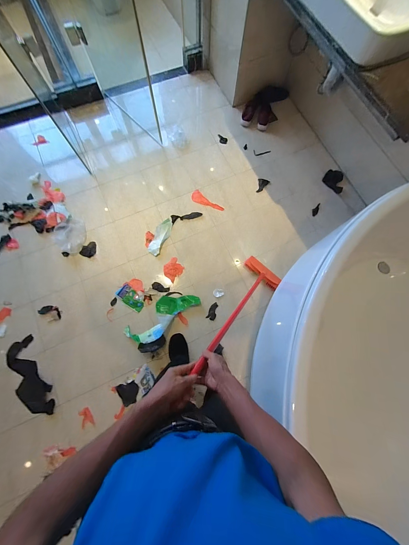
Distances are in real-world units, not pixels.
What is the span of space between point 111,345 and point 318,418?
124.0 cm

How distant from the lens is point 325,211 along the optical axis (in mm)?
1378

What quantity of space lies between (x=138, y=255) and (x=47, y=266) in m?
0.524

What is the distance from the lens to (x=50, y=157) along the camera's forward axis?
4.501ft

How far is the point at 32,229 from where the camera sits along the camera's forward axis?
4.228ft

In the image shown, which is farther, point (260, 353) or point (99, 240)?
point (99, 240)

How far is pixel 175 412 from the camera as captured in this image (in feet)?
1.477

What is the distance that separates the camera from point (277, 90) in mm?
1434

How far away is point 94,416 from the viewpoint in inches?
42.14

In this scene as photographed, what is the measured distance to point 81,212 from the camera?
133.4 centimetres

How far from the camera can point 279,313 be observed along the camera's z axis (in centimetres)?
104.8

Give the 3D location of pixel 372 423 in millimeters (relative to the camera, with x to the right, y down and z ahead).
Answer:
(855, 769, 1101)

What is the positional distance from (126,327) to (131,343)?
0.295 feet

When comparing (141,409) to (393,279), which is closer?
(141,409)

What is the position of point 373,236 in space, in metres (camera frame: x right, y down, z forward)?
(0.889, -0.193, 1.138)

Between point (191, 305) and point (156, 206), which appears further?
point (156, 206)

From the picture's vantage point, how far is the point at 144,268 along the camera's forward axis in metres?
1.294

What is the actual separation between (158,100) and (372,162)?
1.359 metres

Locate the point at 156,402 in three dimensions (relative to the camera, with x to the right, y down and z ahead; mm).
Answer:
(-93, 252, 416)

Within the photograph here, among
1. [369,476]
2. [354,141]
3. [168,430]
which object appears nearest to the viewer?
[168,430]

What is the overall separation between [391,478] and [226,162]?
1.852 metres

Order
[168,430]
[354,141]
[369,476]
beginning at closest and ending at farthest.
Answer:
[168,430] → [369,476] → [354,141]

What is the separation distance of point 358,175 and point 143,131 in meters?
1.469
